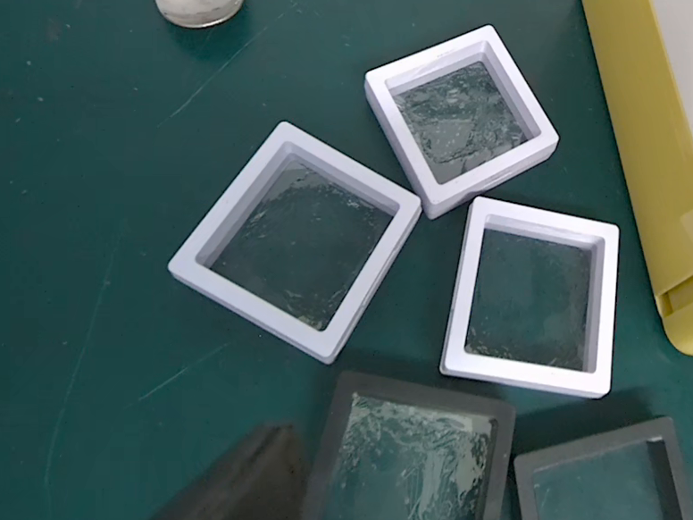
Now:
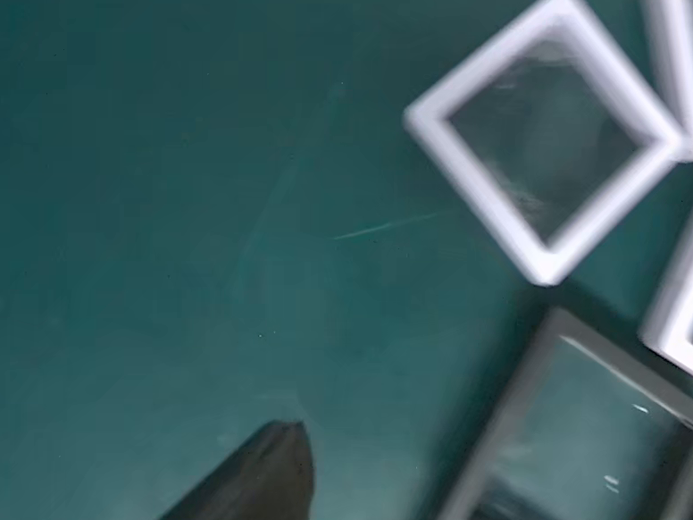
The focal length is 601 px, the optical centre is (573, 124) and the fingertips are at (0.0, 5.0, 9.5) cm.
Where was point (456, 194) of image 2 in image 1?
[236, 320]
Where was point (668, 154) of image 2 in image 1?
[410, 215]
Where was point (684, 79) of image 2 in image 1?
[406, 153]
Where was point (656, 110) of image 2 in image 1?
[391, 185]
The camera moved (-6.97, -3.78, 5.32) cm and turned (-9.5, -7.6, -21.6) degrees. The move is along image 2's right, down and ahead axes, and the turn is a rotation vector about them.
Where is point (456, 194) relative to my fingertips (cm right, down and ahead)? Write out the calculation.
Same point in image 1: (236, 320)
Lens distortion: small
With the camera's turn undone = (236, 320) rotated by (9.5, 7.6, 21.6) degrees = (313, 98)
Disparity in x = 313 − 456 = -143 px
Pixels from centre = 313 − 573 = -260 px
Depth = (focal length × move right − pixels from centre × move ahead) ÷ disparity = (601 × (-6.97) − (-260) × 5.32) ÷ (-143) = (-4188.97 − (-1383.2)) ÷ (-143) = -2805.77 ÷ (-143) = 19.6 cm
Right of the camera ≈ -3.8 cm
Down from the camera ≈ 2.1 cm
From the fingertips = (right, down, depth) − fingertips = (-3.8, 2.1, 19.6) − (0.0, 5.0, 9.5) = (-3.8, -2.9, 10.1) cm
If I closed now, would that point be between the fingertips? no
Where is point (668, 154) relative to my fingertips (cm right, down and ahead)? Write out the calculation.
Same point in image 1: (410, 215)
Lens distortion: small
With the camera's turn undone = (410, 215) rotated by (9.5, 7.6, 21.6) degrees = (489, 66)
Disparity in x = 489 − 668 = -179 px
Pixels from centre = 489 − 573 = -84 px
Depth = (focal length × move right − pixels from centre × move ahead) ÷ disparity = (601 × (-6.97) − (-84) × 5.32) ÷ (-179) = (-4188.97 − (-446.88)) ÷ (-179) = -3742.09 ÷ (-179) = 20.9 cm
Right of the camera = (x − centre x) × depth ÷ focal length = (668 − 573) × 20.9 ÷ 601 = 3.3 cm
Down from the camera = (y − centre y) × depth ÷ focal length = (154 − 124) × 20.9 ÷ 601 = 1.0 cm
From the fingertips = (right, down, depth) − fingertips = (3.3, 1.0, 20.9) − (0.0, 5.0, 9.5) = (3.3, -4.0, 11.4) cm
If I closed now, would that point be between the fingertips? no
